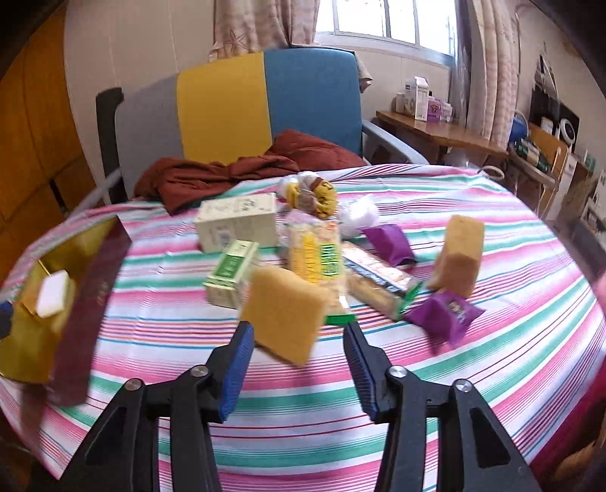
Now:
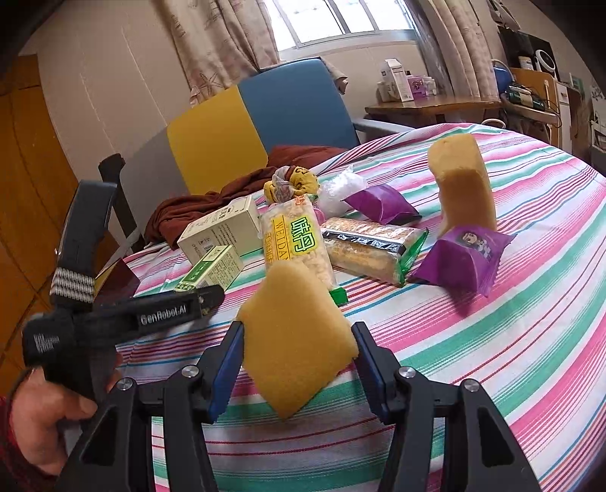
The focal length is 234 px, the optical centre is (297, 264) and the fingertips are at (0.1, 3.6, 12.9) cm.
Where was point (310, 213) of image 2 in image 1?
[337, 240]
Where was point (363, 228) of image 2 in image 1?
[375, 264]
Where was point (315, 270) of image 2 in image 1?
[335, 295]
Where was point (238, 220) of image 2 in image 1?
[262, 218]
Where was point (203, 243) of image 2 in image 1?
[219, 229]
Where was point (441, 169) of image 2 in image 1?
[452, 248]
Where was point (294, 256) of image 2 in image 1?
[320, 278]
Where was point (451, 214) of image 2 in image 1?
[444, 277]
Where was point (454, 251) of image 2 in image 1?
[441, 311]
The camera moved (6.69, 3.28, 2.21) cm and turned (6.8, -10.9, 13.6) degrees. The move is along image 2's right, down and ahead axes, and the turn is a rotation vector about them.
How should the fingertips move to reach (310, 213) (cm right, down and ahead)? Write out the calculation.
Match in image 1: (337, 240)
Lens distortion: small
Corrected for the turn = (337, 240) rotated by (-6.8, 10.9, -13.6) degrees = (380, 253)
Shift in x = 380 - 310 = 70 px
Pixels from centre = 380 - 297 = 83 px
Depth = (focal length * move right - pixels from centre * move ahead) / shift = (234 * 6.69 - 83 * 2.21) / 70 = (1565.46 - 183.43) / 70 = 1382.03 / 70 = 19.7 cm
Right of the camera = (x - centre x) * depth / focal length = (310 - 297) * 19.7 / 234 = 1.1 cm
Down from the camera = (y - centre y) * depth / focal length = (213 - 264) * 19.7 / 234 = -4.3 cm
Offset = (right, down, depth) - fingertips = (1.1, -4.3, 19.7) - (0.1, 3.6, 12.9) = (1.0, -7.9, 6.8) cm
Is that point where the fingertips would close? no
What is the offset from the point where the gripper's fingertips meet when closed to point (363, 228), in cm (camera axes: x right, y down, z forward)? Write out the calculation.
Match in image 1: (375, 264)
Lens distortion: small
Corrected for the turn = (375, 264) rotated by (-6.8, 10.9, -13.6) degrees = (429, 267)
Shift in x = 429 - 363 = 66 px
Pixels from centre = 429 - 297 = 132 px
Depth = (focal length * move right - pixels from centre * move ahead) / shift = (234 * 6.69 - 132 * 2.21) / 66 = (1565.46 - 291.72) / 66 = 1273.74 / 66 = 19.3 cm
Right of the camera ~ 5.7 cm
Down from the camera ~ -3.1 cm
Offset = (right, down, depth) - fingertips = (5.7, -3.1, 19.3) - (0.1, 3.6, 12.9) = (5.6, -6.7, 6.4) cm
Is that point where the fingertips would close? no
